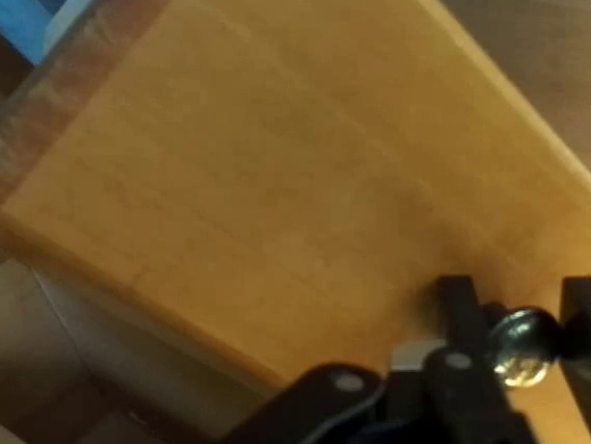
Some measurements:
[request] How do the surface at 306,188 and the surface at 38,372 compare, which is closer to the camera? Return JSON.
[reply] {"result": "surface at 306,188"}
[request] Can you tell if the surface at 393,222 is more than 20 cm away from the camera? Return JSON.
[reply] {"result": false}
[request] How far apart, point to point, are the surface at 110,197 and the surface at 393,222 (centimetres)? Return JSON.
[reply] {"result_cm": 6}
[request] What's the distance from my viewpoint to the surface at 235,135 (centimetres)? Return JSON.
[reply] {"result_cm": 14}
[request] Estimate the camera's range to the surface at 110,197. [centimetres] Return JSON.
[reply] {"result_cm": 13}
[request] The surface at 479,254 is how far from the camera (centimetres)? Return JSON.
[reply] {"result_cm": 16}
